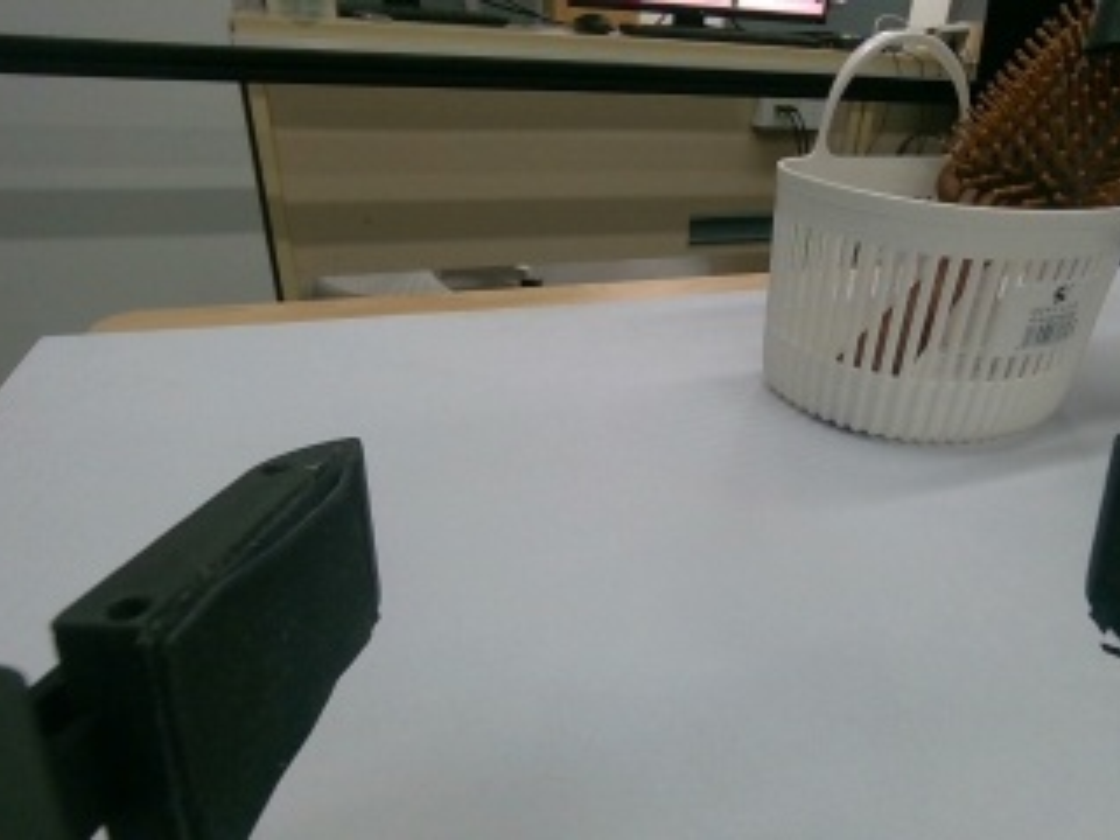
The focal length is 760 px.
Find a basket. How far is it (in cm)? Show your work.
Location: (939, 330)
Endpoints: (779, 179), (1089, 334)
Span in pixels = sqrt((1089 - 779)^2 + (334 - 179)^2) = 347 px
Physical span: about 14.5 cm
Distance = focal length * physical span / span in pixels = 760 * 14.5 / 347 = 31.8 cm
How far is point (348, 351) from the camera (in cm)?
37.3
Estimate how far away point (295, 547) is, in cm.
7.4
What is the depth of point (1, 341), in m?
1.182
